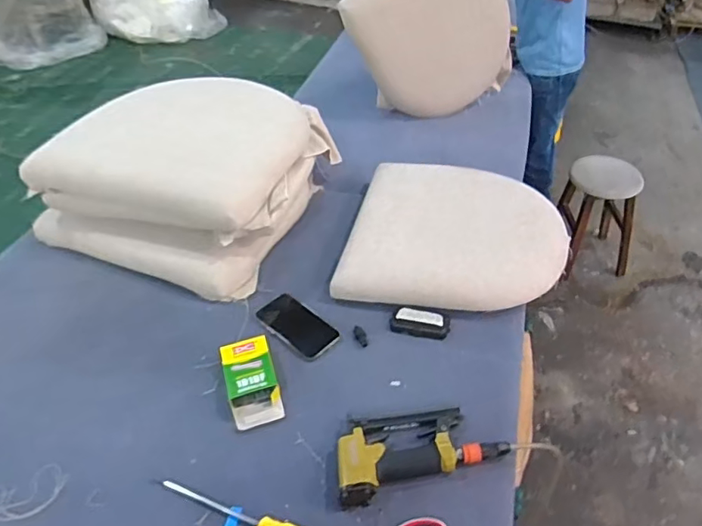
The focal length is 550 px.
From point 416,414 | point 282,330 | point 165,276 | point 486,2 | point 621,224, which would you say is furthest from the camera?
point 621,224

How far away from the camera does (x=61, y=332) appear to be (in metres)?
1.07

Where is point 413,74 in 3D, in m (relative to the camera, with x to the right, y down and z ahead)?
(0.191, -0.562, 1.610)

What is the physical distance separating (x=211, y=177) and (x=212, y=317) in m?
0.26

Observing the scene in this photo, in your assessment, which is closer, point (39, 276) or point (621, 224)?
point (39, 276)

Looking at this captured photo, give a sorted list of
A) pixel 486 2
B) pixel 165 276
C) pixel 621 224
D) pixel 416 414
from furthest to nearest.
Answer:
pixel 621 224 > pixel 486 2 > pixel 165 276 > pixel 416 414

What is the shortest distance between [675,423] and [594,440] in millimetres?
299

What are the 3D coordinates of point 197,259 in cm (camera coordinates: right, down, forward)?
(-28.7, -0.9, 113.9)

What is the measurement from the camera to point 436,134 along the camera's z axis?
170.3 cm

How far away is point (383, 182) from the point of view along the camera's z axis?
1327 mm

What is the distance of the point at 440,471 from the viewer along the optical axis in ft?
2.68

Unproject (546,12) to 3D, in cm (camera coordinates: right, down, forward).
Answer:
(69.3, -89.1, 183.1)

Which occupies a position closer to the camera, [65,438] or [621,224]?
[65,438]

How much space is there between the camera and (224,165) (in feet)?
3.52

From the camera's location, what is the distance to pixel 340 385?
957 millimetres

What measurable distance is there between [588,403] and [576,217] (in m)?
0.80

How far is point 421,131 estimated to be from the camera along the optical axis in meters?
1.72

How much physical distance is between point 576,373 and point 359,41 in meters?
1.26

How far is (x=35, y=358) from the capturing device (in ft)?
3.39

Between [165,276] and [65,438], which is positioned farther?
[165,276]

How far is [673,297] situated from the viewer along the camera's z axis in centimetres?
193.6

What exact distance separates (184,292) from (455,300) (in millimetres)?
522

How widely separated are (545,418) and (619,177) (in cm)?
92.7
